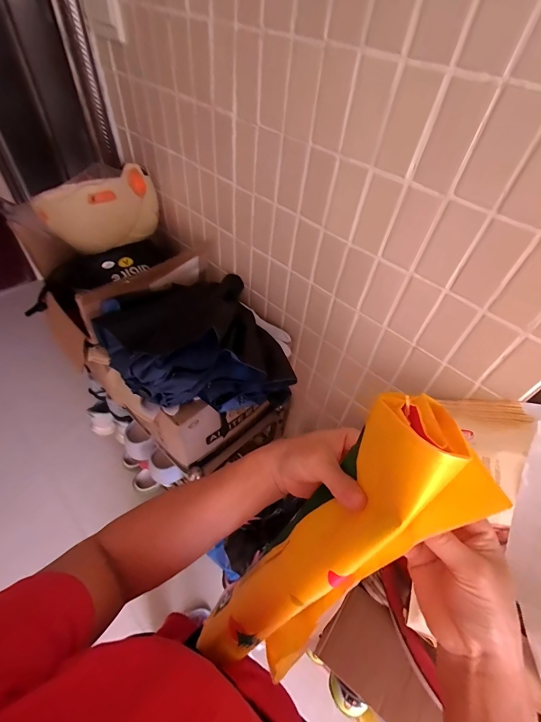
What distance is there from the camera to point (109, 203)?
23.61 inches

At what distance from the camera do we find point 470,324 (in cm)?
41.2

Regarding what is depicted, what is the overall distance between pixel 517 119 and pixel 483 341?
0.231m

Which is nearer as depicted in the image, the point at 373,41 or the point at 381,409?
the point at 381,409

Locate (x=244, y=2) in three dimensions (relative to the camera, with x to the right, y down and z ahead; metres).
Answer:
(-0.032, -0.440, 0.403)

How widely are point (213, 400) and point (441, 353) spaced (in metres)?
0.347

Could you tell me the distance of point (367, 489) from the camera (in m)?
0.254

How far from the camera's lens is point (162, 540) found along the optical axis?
1.057 feet

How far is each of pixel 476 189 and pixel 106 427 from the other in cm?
112.0

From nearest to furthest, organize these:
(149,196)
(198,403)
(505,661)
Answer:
1. (505,661)
2. (198,403)
3. (149,196)

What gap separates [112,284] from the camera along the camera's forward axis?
0.576 meters

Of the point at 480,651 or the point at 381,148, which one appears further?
the point at 381,148

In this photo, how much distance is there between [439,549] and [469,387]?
0.958ft

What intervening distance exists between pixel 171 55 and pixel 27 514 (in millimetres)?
2145

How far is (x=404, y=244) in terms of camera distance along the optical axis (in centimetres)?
41.9

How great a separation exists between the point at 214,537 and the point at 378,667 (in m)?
0.315

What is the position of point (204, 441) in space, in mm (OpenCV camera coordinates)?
(-132, 161, 657)

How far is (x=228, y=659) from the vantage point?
354 mm

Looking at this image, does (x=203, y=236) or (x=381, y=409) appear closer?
(x=381, y=409)

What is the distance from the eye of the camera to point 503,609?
21.9 cm

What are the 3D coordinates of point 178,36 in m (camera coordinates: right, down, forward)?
(-0.137, -0.484, 0.488)

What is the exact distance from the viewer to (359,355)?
1.863 feet

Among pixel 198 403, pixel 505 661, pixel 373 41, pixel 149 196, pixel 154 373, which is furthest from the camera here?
pixel 149 196
